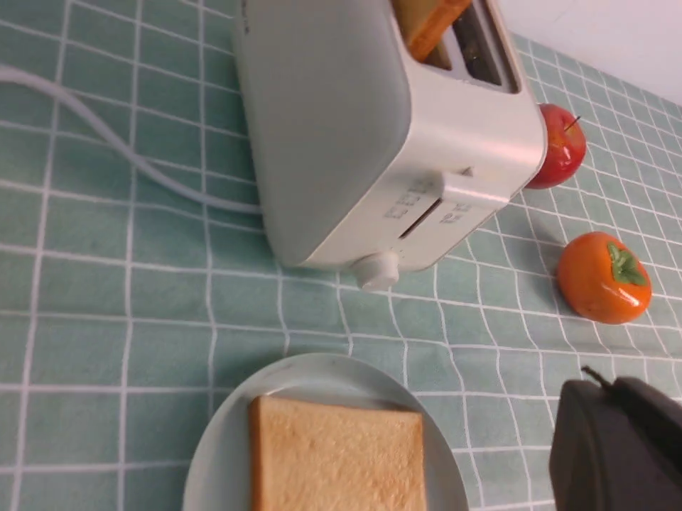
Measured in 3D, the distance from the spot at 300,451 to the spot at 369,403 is 8 cm.
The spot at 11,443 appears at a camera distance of 31 cm.
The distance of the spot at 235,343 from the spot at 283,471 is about 9 cm.
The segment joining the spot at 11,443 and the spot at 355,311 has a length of 23 cm.
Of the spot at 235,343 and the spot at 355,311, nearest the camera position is the spot at 235,343.
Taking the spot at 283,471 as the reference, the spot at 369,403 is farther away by 8 cm.
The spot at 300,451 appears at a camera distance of 35 cm.
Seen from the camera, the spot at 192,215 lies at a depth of 42 cm.
